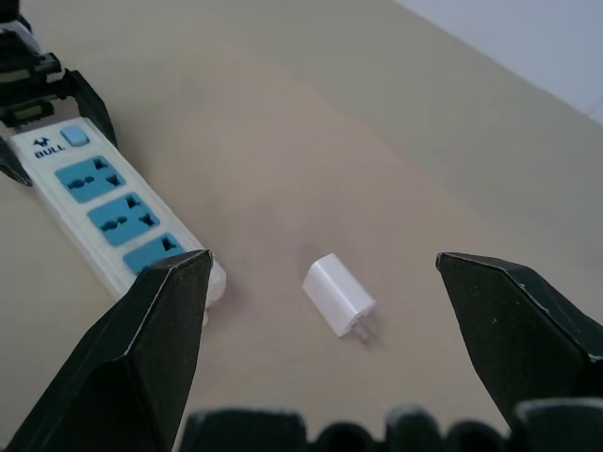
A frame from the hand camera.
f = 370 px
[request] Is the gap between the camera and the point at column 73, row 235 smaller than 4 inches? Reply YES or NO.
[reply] NO.
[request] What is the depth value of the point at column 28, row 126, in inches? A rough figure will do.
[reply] 12 inches.
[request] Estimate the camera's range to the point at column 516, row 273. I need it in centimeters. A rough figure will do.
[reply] 7 centimeters.
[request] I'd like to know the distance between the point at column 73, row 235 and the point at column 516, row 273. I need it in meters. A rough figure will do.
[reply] 0.24 meters.
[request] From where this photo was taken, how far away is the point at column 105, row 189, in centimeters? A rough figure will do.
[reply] 25 centimeters.
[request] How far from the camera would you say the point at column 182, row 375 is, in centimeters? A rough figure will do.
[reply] 8 centimeters.
